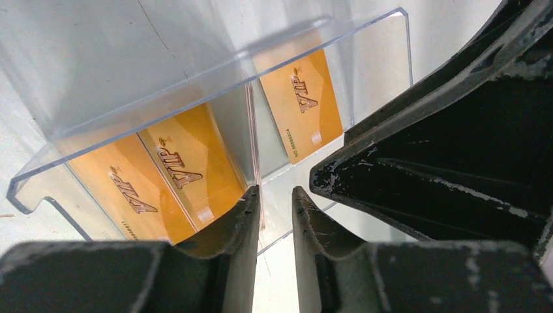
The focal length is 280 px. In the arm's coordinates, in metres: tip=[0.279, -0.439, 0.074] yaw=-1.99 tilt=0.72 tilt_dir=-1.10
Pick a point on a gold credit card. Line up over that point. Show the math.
Gold credit card: at (298, 90)
Spot straight below the gripper: (234, 158)
Error right in the image ≈ 0.048 m
Error up in the image ≈ 0.044 m
Image right, in the arm's axes = (cos(yaw), sin(yaw)) = (cos(-1.99), sin(-1.99)) = (-0.407, -0.913)
Image up, in the arm's axes = (-sin(yaw), cos(yaw)) = (0.913, -0.407)
Move = error right · image right + error up · image up = 0.048 · (-0.407, -0.913) + 0.044 · (0.913, -0.407) = (0.021, -0.062) m
Goal = tip + move = (0.279, -0.439) + (0.021, -0.062) = (0.300, -0.501) m
Length of the move = √(0.021² + (-0.062)²) = 0.065 m
Lined up to begin with (within 0.02 m)? 0.065 ≥ 0.02, so no
